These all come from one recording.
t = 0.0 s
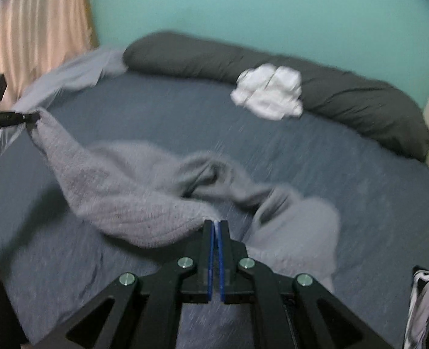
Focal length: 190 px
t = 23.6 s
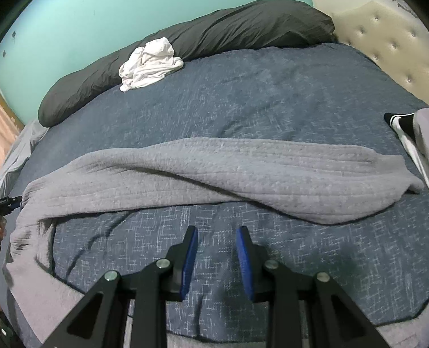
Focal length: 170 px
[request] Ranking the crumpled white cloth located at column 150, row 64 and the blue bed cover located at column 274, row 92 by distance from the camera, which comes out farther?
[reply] the crumpled white cloth
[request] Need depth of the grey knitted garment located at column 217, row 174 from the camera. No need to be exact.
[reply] about 18 cm
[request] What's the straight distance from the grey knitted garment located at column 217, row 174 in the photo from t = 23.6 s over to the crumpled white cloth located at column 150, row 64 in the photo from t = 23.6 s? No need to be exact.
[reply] about 67 cm
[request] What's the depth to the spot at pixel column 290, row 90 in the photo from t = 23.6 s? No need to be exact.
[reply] about 33 cm
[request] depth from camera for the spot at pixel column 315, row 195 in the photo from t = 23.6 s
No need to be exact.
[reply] about 15 cm
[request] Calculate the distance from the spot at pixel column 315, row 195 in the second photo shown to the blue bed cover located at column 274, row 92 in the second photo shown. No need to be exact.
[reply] about 28 cm
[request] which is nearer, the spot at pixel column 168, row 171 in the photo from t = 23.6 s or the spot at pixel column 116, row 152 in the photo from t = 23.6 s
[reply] the spot at pixel column 168, row 171 in the photo from t = 23.6 s
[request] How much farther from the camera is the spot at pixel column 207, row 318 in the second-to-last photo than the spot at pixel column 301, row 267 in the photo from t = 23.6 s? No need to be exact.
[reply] 8 cm
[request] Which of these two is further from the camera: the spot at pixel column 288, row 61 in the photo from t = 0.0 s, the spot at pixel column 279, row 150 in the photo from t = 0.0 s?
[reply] the spot at pixel column 288, row 61 in the photo from t = 0.0 s
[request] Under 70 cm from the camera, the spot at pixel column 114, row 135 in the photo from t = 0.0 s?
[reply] yep
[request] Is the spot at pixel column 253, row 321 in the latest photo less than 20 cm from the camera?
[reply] yep
